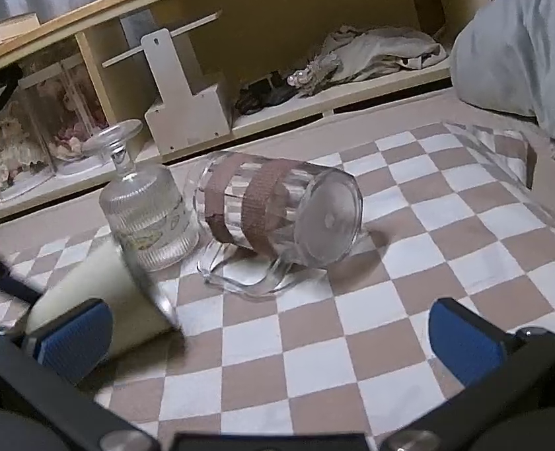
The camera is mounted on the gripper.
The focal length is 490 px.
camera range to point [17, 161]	90.9 centimeters.
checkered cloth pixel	[396, 277]
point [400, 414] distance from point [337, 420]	3.3 centimeters.
